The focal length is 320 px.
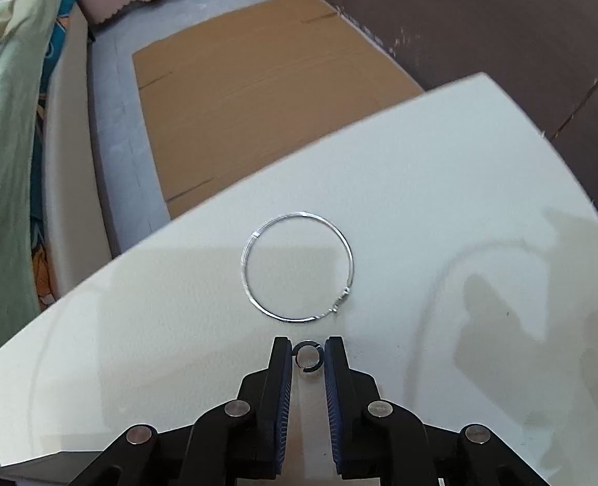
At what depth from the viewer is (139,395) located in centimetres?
12.7

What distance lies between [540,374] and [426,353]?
0.220 feet

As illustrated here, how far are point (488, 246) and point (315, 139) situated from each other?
59.1 centimetres

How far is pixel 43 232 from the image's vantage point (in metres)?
0.355

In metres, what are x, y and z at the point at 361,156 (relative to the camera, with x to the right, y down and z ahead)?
(0.032, -0.045, 0.158)

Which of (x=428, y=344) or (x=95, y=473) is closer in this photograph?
(x=95, y=473)

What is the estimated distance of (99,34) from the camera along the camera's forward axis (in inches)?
37.96

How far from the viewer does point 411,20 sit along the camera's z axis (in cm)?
60.3

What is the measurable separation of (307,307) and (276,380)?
49mm

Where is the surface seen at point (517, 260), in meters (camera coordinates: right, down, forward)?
(0.110, 0.007, 0.135)

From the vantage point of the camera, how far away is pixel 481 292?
132 millimetres

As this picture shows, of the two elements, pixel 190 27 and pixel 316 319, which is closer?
pixel 316 319

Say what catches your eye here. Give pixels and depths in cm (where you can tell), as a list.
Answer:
- white worktop [485,194]: 14.7 cm
- thin silver hoop [298,268]
- small dark ring [307,356]

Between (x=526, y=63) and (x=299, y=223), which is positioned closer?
(x=299, y=223)

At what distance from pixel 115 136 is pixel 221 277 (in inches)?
32.43

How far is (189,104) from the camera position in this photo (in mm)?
748

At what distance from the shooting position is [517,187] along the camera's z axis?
0.479 ft

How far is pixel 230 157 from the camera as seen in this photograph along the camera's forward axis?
2.237 ft
